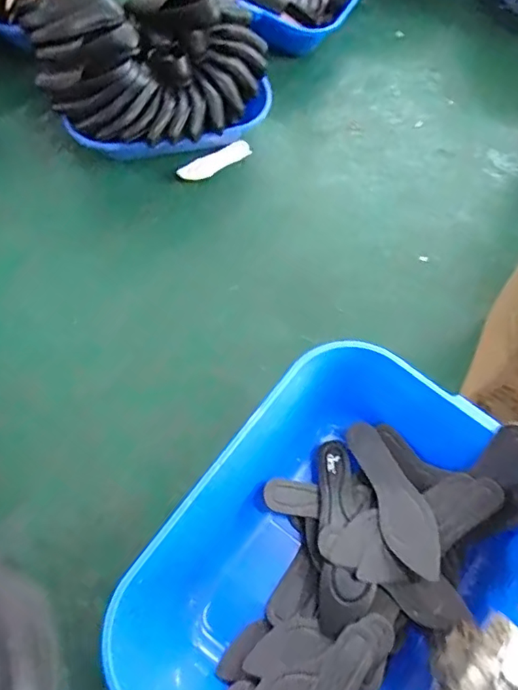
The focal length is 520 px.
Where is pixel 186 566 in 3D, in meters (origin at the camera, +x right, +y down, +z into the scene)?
(-0.105, 0.321, 0.747)

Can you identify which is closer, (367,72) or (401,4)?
(367,72)

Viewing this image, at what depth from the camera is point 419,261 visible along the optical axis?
1.430 m

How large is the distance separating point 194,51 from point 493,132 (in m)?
0.953

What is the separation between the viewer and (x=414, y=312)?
138.2 centimetres

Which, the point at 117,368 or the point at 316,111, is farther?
the point at 316,111

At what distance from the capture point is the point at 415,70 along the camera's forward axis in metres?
1.642

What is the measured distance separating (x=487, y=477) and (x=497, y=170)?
112.5 centimetres

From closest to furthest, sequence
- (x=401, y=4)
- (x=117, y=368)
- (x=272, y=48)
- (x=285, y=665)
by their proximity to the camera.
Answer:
(x=285, y=665), (x=117, y=368), (x=272, y=48), (x=401, y=4)

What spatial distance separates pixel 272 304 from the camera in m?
1.390

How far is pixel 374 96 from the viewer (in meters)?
1.614

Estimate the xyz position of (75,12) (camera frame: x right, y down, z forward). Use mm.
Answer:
(-432, -785, 1218)

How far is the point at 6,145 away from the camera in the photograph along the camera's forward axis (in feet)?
4.787

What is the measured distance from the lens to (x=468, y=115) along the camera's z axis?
163.8cm

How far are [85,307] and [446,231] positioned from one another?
1.008 metres

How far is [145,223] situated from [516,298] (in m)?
0.934

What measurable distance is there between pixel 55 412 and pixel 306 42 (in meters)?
1.296

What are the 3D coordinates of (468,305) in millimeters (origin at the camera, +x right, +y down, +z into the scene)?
(549, -104, 1353)

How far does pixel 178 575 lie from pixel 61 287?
0.874 m

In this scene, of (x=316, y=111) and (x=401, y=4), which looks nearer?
(x=316, y=111)

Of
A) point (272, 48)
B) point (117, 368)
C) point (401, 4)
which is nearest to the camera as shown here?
point (117, 368)

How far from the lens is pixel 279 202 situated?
1.492 m

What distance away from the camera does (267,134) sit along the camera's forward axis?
1566 millimetres
